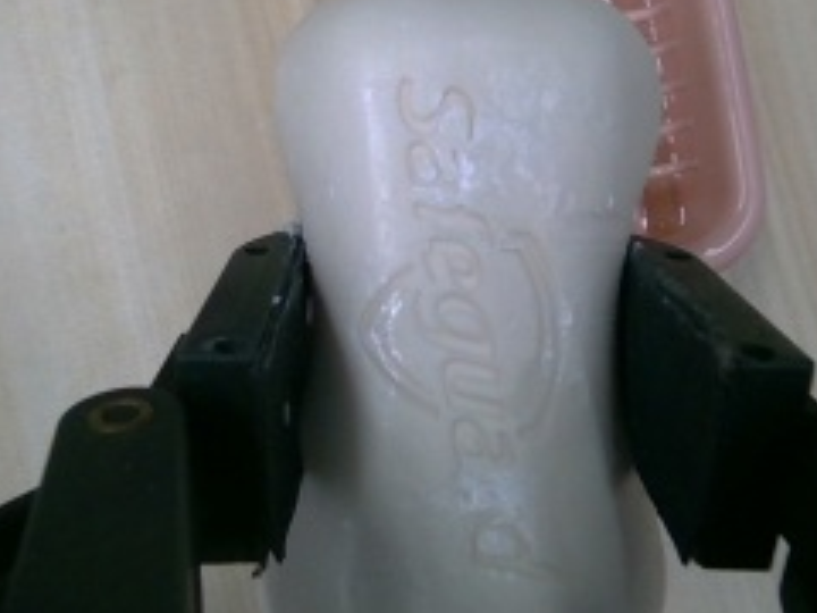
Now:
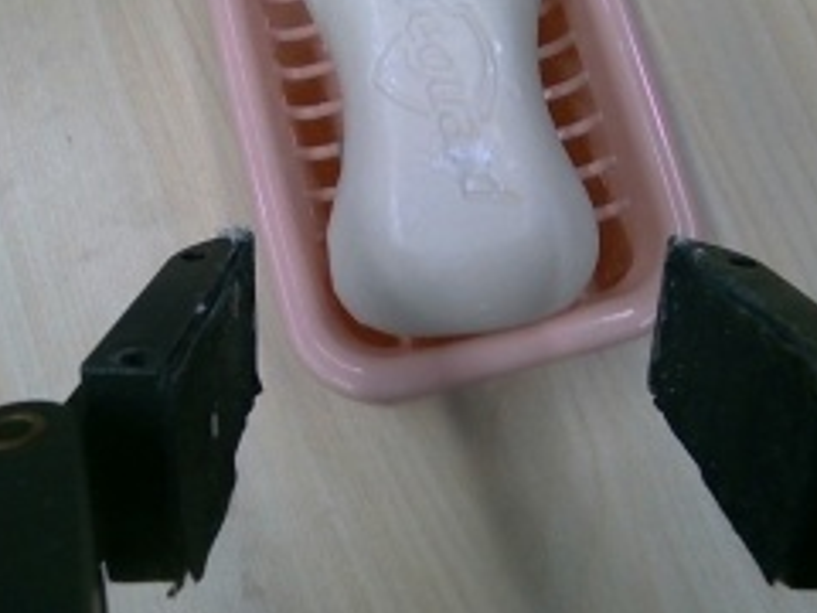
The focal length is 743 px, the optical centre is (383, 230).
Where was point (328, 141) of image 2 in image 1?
hidden
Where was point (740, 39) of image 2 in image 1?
[808, 25]
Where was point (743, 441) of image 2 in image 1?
on the gripper
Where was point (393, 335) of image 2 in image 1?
hidden
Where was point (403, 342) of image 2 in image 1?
hidden
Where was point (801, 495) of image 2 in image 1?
on the gripper
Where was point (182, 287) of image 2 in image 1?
on the gripper
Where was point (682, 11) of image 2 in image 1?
out of view
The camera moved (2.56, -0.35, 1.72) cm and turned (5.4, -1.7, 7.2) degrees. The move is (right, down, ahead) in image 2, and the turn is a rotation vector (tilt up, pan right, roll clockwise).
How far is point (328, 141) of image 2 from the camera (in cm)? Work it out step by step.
In image 1: hidden, so can't triangulate
Estimated depth ≈ 15.6 cm
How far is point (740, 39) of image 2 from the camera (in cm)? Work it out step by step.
In image 1: (808, 25)
Lens distortion: small
Corrected for the turn = (808, 25) rotated by (-5.4, 1.7, -7.2) degrees = (802, 44)
Parallax in x = 802 - 740 = 62 px
Pixels from centre = 802 - 383 = 419 px
Depth = (focal length × move right - pixels from centre × move ahead) / parallax = (743 × 2.56 - 419 × 1.72) / 62 = (1902.08 - 720.68) / 62 = 1181.4 / 62 = 19.1 cm
